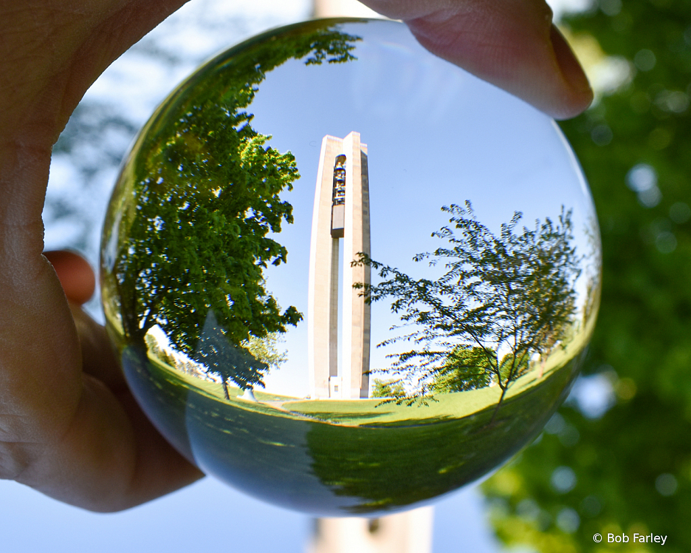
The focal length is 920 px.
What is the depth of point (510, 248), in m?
0.147
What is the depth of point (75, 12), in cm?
13.7
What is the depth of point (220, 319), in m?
0.145
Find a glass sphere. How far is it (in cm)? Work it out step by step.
Pixel: (347, 268)
Edge pixels: (119, 181), (578, 358)
Size in pixels = sqrt((578 - 119)**2 + (358 - 181)**2) = 492 px
Physical size ~ 7.9 cm
Depth = focal length * physical size / size in pixels = 920 * 7.9 / 492 = 14.8 cm
